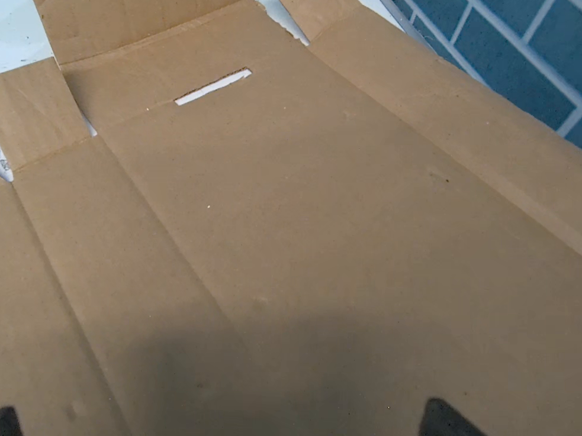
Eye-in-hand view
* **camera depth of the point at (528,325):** 19.6 cm
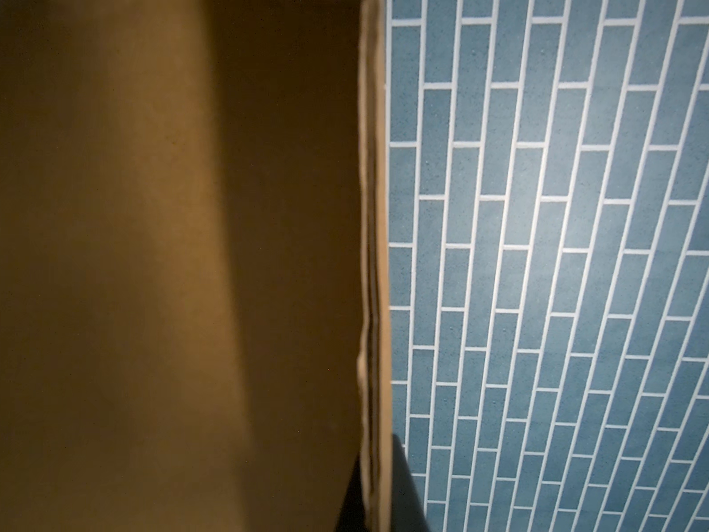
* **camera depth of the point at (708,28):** 32.1 cm
